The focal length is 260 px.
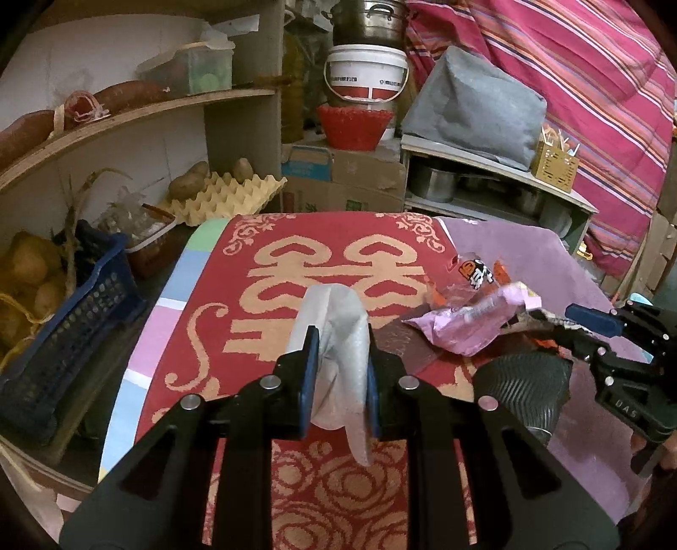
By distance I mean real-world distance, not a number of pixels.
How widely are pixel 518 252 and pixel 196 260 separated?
0.507m

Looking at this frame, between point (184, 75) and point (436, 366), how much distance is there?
0.618 m

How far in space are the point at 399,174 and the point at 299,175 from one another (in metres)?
0.284

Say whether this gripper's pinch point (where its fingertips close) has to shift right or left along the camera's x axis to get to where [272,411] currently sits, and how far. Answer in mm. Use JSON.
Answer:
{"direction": "left", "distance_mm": 19}

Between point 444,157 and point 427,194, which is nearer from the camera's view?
point 444,157

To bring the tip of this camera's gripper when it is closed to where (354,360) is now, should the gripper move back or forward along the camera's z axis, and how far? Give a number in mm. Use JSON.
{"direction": "back", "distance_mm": 38}

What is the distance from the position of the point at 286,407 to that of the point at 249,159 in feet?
2.527

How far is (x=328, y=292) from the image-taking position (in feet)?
0.405

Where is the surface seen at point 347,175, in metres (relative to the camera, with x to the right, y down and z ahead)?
(0.026, -0.257, 0.684)

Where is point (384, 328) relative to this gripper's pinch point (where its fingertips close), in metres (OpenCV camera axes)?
(0.043, 0.020, 0.107)

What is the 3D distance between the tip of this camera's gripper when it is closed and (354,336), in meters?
0.032

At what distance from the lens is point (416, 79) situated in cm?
84.6

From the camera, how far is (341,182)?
69.9 cm

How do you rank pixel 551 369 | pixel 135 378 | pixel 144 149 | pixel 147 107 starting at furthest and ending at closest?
pixel 144 149, pixel 147 107, pixel 135 378, pixel 551 369

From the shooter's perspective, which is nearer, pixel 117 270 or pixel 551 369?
pixel 551 369

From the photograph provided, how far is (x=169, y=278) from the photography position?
29.3cm

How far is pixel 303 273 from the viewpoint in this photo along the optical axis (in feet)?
1.009

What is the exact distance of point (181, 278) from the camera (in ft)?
0.953

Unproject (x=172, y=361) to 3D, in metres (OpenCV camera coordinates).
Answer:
(-0.155, 0.087, 0.199)

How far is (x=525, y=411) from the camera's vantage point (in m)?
0.126

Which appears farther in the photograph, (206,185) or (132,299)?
(206,185)

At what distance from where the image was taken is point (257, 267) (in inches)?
12.31

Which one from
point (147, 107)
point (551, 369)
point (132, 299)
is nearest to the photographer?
point (551, 369)

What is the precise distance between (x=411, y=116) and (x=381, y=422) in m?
1.005

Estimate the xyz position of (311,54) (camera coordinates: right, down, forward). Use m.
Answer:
(-0.103, -0.836, 0.758)

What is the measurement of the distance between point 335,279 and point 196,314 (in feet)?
0.533

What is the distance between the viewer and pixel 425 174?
2.722ft
